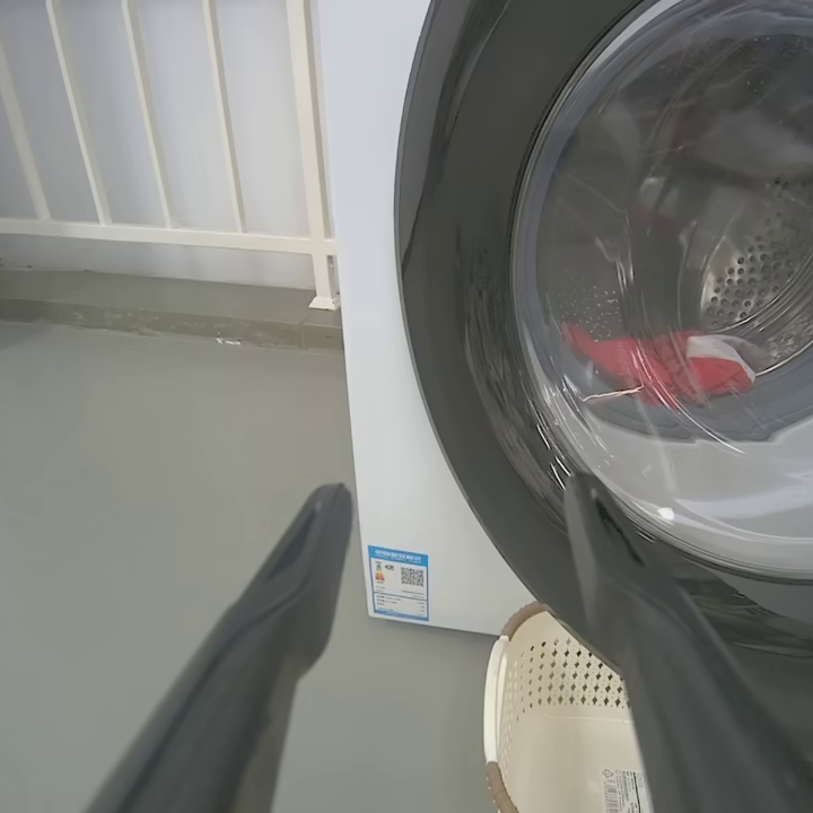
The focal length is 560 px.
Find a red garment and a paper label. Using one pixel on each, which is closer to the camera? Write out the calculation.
Red garment: pixel (652, 365), depth ≈ 48.1 cm
Paper label: pixel (396, 566), depth ≈ 55.5 cm
Comparison: 48.1 < 55.5
Answer: red garment
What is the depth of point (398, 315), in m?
0.42
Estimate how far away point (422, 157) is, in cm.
33.5
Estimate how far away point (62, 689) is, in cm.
51.1
